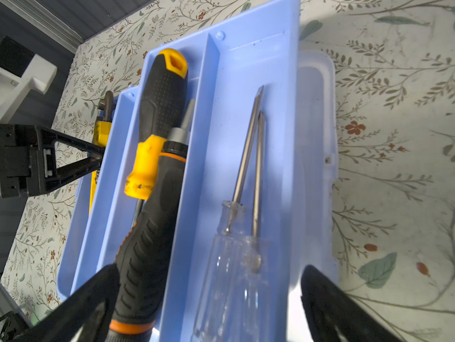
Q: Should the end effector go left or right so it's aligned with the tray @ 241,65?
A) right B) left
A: A) right
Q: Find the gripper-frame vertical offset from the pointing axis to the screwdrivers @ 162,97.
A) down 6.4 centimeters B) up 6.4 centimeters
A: B) up 6.4 centimeters
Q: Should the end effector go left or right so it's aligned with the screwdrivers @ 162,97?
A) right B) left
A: B) left
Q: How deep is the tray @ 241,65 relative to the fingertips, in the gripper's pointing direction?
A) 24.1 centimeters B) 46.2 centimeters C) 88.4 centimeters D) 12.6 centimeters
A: D) 12.6 centimeters
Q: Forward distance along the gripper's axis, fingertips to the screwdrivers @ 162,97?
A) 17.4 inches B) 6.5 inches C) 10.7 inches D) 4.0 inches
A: D) 4.0 inches
